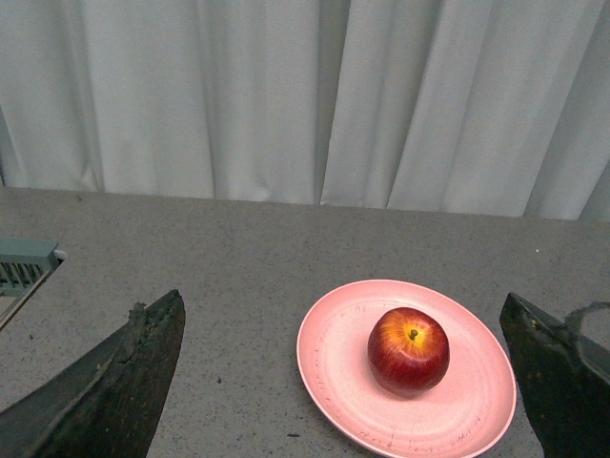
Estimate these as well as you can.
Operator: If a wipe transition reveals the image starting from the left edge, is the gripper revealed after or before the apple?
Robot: before
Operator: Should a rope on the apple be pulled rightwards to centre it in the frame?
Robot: no
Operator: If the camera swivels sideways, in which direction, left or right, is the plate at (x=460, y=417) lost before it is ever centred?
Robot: left
